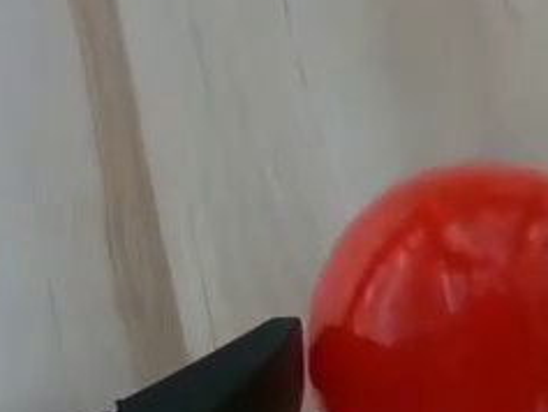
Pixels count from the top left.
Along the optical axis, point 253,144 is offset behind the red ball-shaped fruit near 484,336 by 2.2 inches.
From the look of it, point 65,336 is 6.2 inches from the camera.
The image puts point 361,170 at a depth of 5.7 inches.
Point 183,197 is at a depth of 6.1 inches.
